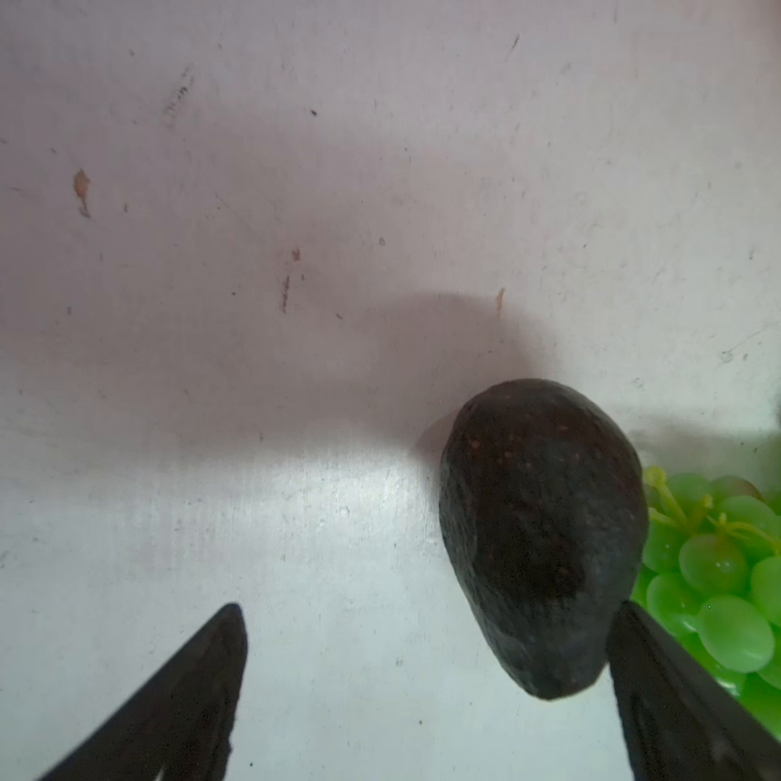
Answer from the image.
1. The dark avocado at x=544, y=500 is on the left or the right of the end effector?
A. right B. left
A.
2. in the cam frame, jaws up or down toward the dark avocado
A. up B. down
A.
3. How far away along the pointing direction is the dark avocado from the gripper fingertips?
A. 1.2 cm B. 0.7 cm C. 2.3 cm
C.
